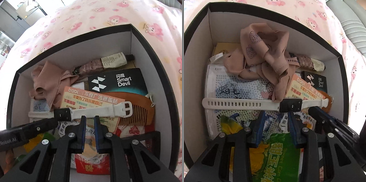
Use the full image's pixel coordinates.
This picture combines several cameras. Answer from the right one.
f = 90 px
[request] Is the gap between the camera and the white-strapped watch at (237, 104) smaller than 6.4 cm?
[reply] no
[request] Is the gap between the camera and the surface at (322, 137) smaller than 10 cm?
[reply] yes
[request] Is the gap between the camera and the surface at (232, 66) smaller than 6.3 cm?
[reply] no
